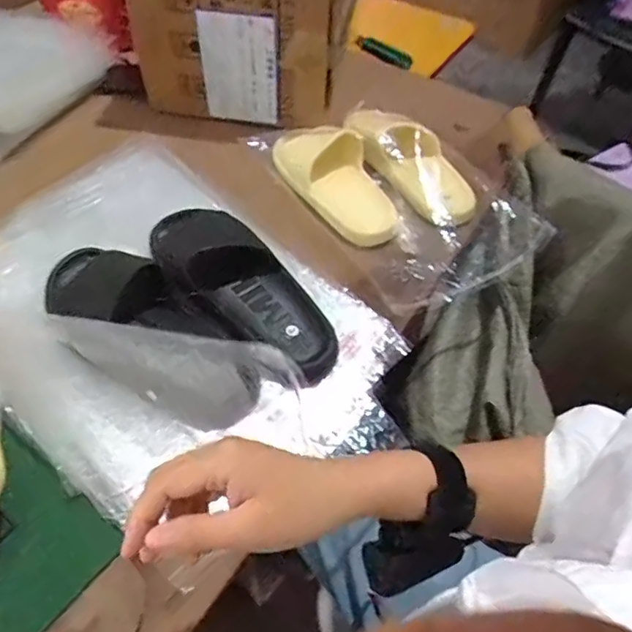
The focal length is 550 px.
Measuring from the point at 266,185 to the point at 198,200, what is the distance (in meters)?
0.10

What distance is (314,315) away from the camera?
583mm

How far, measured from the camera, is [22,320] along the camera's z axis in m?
0.56

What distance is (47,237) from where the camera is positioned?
2.100ft

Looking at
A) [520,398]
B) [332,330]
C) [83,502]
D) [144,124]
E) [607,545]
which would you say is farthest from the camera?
[144,124]

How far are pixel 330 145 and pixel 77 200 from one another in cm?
33.2

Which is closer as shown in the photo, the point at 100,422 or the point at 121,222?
the point at 100,422

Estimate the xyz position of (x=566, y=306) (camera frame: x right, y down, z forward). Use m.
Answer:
(0.353, -0.014, 0.773)

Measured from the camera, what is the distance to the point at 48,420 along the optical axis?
51.1 centimetres

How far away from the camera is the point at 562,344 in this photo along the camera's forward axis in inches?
32.61

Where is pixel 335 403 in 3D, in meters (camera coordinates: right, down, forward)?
(0.019, 0.087, 0.547)

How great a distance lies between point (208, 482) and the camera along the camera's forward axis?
303 mm

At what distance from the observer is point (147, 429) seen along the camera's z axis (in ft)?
1.70

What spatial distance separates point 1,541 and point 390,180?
22.88 inches

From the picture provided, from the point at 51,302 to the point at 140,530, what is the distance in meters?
0.35

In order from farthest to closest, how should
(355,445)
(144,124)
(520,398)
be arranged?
(144,124)
(520,398)
(355,445)

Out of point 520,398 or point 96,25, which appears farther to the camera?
point 96,25

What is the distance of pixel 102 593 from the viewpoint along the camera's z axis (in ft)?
1.42

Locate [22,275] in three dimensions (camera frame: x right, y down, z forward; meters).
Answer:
(-0.322, -0.044, 0.600)

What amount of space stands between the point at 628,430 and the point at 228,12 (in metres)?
0.65

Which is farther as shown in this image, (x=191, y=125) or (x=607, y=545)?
(x=191, y=125)

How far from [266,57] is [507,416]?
1.818 feet

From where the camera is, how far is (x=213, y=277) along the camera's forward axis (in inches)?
23.02
